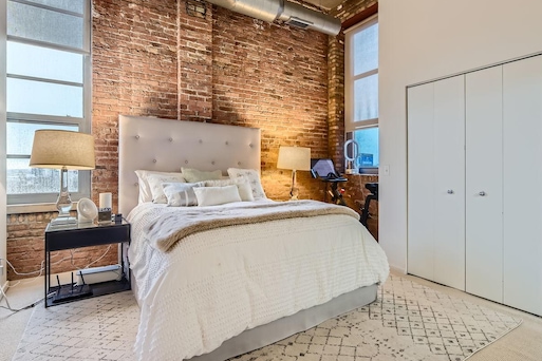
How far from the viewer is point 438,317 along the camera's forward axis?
2357 millimetres

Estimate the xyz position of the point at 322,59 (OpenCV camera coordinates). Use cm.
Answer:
(90, -209, 523)

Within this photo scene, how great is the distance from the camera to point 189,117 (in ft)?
13.2

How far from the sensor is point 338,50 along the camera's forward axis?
512cm

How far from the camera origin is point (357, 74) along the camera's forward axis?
4.97 metres

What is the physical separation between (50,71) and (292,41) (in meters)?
3.24

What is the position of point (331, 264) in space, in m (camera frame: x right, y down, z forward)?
(0.45, 0.61, 2.28)

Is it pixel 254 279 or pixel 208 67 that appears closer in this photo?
pixel 254 279

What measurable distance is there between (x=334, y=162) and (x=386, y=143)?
1.76 metres

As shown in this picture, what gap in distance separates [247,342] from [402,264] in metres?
2.15

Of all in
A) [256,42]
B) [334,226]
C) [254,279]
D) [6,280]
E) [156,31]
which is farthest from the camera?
[256,42]

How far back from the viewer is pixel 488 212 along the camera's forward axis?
2.64 meters

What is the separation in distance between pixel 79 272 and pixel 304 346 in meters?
2.34

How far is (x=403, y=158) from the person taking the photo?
10.9 ft

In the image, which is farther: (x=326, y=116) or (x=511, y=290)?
(x=326, y=116)

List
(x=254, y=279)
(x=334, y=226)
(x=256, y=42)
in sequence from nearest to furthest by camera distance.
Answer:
(x=254, y=279)
(x=334, y=226)
(x=256, y=42)

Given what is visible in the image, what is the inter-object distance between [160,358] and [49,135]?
83.3 inches

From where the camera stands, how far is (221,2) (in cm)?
375

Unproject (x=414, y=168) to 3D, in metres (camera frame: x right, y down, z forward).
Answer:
(1.53, -0.13, 3.23)

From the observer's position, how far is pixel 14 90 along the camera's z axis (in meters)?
3.27

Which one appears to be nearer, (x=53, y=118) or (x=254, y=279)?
(x=254, y=279)

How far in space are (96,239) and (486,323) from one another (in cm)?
312

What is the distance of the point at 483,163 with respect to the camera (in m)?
2.66
